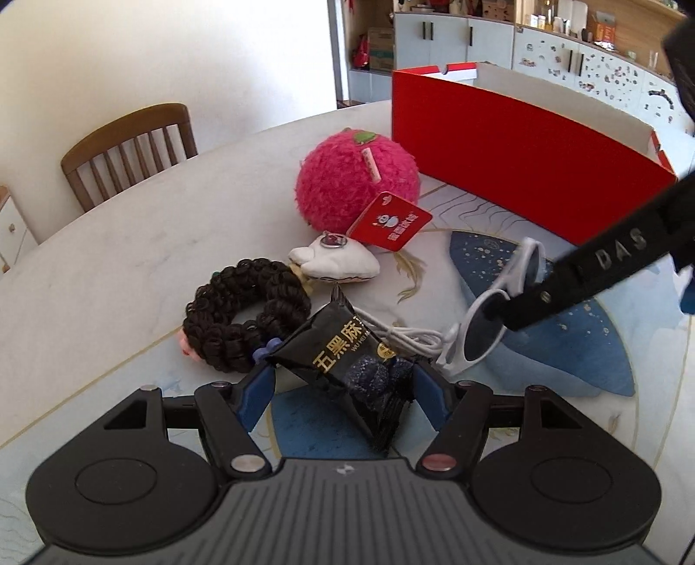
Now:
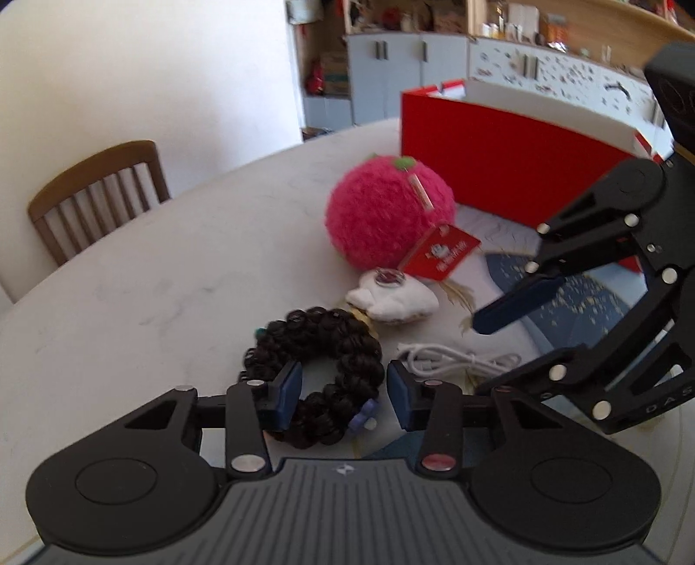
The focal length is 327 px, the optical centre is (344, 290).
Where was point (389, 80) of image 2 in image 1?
[433, 61]
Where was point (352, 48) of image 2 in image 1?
[398, 26]
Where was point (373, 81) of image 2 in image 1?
[418, 60]
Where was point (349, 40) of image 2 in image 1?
[396, 18]
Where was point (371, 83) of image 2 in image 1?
[415, 62]
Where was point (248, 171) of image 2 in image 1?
[258, 138]
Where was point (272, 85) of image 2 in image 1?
[309, 56]
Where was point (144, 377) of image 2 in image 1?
[126, 308]
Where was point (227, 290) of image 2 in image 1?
[207, 242]
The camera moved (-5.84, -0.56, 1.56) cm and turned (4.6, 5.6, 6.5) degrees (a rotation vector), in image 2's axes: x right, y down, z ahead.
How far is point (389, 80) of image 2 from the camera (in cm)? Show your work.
In image 1: (433, 61)
Lens distortion: too large to triangulate
Depth ≈ 200.0 cm
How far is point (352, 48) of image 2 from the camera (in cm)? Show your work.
In image 1: (398, 26)
Lens distortion: too large to triangulate
Depth ≈ 200.6 cm
